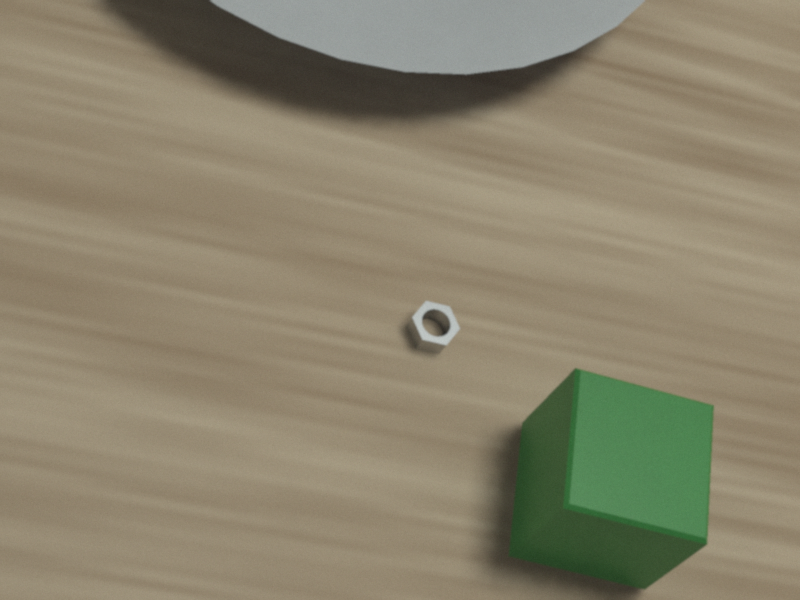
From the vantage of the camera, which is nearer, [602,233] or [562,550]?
[562,550]

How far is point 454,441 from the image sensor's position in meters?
0.420

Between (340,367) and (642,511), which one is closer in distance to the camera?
(642,511)

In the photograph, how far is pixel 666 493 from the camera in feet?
1.294

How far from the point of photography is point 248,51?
1.468 ft

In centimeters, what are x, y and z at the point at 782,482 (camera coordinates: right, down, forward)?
(8.7, 4.1, 44.3)

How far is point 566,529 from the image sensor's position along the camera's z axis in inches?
15.56

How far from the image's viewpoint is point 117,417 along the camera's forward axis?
15.65 inches

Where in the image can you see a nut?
(441, 319)

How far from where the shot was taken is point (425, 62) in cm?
43.5

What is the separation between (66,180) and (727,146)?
165 mm

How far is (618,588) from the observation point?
41.7 centimetres

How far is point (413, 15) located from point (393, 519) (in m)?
0.121

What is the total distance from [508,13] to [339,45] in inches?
1.96

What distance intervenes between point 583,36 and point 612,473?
0.373 ft

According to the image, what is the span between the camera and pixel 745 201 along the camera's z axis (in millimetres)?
475

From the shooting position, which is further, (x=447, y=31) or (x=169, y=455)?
(x=447, y=31)

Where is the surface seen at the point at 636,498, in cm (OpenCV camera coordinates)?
(4.7, 4.0, 39.2)
